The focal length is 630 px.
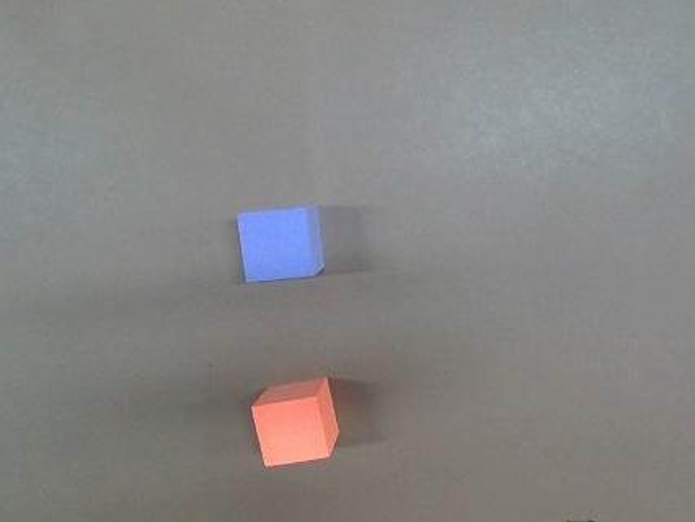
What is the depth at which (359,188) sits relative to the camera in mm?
601

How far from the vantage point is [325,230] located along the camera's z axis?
0.61 meters

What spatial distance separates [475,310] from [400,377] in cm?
10.0

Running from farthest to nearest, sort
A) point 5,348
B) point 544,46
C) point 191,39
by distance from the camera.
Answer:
point 5,348, point 191,39, point 544,46

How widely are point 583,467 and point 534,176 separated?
0.969ft

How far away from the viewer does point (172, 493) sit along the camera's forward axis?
2.208ft

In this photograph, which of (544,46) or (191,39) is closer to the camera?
(544,46)

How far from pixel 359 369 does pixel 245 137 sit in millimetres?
246

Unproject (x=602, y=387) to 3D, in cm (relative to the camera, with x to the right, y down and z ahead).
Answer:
(25.1, 12.4, 59.0)

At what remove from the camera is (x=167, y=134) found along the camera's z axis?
621 mm

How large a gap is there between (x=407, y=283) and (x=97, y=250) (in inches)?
11.97

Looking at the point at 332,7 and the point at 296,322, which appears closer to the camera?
the point at 332,7

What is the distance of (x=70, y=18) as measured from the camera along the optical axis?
620 mm

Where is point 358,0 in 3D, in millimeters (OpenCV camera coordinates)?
(11, -231, 579)

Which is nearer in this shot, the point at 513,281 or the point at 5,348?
the point at 513,281

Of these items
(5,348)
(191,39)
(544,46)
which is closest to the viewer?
(544,46)

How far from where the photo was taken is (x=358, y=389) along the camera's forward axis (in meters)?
0.63

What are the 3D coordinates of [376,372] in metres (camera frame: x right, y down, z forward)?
(0.029, 0.111, 0.623)

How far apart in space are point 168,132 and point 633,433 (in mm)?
536

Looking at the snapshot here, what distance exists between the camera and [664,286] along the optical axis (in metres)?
0.57

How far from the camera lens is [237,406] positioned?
0.65 meters

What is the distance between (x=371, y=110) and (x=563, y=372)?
31.1cm

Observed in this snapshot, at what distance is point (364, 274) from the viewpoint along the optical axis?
2.005 ft
